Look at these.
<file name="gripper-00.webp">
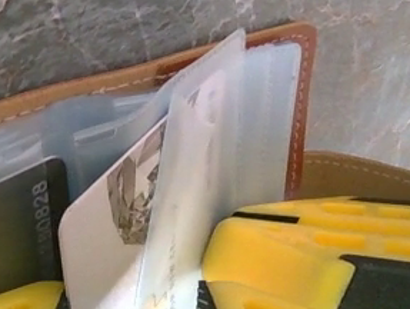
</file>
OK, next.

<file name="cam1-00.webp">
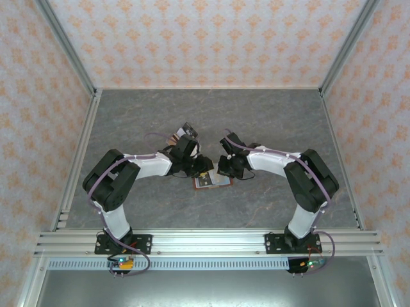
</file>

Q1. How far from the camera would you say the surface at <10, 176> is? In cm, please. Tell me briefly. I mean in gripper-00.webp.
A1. Depth: 7.9 cm.

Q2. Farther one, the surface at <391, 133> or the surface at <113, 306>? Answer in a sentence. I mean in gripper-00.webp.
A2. The surface at <391, 133> is further away.

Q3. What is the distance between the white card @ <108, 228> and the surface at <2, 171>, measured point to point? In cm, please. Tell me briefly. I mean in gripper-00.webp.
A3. Roughly 2.1 cm.

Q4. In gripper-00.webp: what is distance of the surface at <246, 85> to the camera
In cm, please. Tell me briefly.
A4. Roughly 13.3 cm from the viewpoint.

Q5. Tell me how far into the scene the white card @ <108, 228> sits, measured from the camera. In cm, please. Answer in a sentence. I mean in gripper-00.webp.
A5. I'd say 9.1 cm.

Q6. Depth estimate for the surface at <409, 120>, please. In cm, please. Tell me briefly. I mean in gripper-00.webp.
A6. Depth: 24.3 cm.

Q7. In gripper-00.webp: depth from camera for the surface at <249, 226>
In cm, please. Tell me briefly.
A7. Maybe 12.7 cm.

